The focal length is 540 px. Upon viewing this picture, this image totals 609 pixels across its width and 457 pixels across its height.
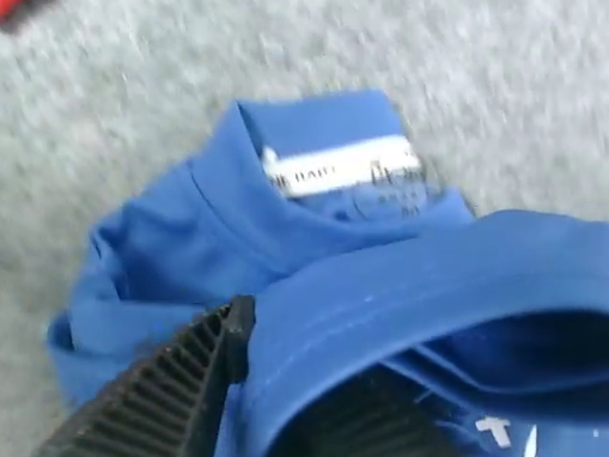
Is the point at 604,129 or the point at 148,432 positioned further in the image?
the point at 604,129

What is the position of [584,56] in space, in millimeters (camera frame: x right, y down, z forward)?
(94, -58, 183)

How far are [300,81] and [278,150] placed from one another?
0.028 m

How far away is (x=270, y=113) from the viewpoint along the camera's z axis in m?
0.163

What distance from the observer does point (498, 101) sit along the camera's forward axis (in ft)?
0.589

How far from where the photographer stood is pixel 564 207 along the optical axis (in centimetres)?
18.1

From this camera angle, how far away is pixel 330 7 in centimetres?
17.4

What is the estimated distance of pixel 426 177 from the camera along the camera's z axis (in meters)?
0.177

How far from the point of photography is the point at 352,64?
17.5 cm

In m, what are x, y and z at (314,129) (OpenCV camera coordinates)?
(0.003, -0.030, 0.164)

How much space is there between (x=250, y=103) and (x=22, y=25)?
7.4cm

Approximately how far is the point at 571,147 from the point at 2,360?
0.193 meters

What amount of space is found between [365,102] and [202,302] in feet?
0.261

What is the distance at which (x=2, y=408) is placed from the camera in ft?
0.531

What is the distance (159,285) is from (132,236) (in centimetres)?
1.5

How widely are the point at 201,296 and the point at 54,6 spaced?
0.100 metres

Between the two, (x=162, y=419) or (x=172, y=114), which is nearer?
(x=162, y=419)

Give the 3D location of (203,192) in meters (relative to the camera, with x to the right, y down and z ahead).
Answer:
(-0.028, -0.010, 0.149)

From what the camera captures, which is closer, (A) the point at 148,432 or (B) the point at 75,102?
(A) the point at 148,432

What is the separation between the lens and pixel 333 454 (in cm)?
8.5

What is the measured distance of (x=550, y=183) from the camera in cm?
18.1
